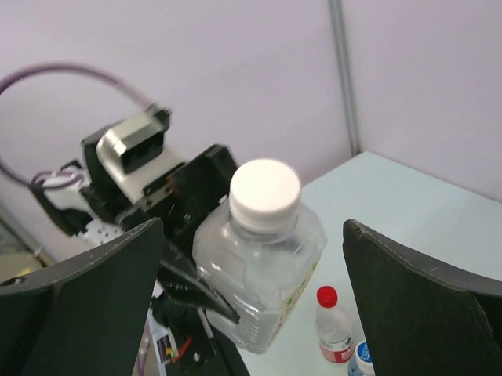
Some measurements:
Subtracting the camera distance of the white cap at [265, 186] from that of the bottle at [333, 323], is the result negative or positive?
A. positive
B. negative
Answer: A
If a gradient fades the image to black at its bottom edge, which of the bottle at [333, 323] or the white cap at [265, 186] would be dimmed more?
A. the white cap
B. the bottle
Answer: B
